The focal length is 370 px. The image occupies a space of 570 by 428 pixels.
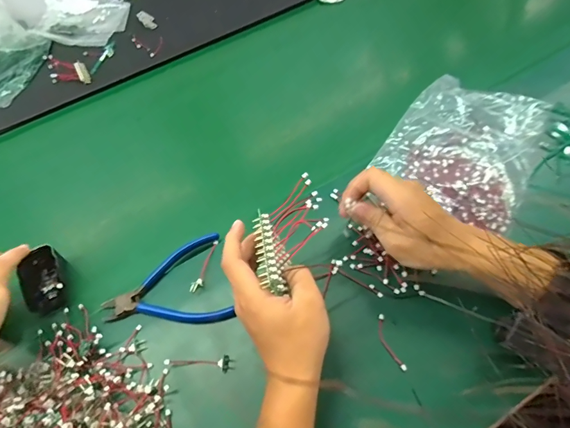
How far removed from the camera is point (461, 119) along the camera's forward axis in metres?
0.494

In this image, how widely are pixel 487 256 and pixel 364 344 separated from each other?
5.73 inches

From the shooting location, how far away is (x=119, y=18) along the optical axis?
2.498 feet

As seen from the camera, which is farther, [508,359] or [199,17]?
[199,17]

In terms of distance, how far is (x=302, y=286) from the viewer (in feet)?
1.027

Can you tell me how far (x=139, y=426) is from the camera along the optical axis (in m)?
0.342

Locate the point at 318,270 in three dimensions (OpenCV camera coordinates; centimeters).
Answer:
(3.7, 6.3, 41.7)

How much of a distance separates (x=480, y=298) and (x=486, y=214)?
105 millimetres

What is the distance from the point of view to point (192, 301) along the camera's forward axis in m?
0.404

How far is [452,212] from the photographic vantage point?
0.416 metres

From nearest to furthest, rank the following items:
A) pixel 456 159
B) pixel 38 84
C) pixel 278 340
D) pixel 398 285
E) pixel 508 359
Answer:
pixel 278 340, pixel 508 359, pixel 398 285, pixel 456 159, pixel 38 84

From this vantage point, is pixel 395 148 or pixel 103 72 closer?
pixel 395 148

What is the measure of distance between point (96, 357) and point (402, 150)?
1.372ft

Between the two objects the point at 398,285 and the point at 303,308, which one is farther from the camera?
the point at 398,285

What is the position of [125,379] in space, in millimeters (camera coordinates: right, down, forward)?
(-158, 163, 370)

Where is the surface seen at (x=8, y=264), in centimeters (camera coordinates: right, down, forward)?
(-26.7, 4.9, 36.0)

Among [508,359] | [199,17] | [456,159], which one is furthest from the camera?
[199,17]

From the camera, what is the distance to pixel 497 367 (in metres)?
0.341

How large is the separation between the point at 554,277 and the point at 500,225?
0.114 m

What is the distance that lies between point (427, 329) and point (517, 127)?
30.2cm

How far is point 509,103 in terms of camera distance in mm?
509

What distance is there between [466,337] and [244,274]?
0.736 feet

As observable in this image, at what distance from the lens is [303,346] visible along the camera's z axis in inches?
11.74
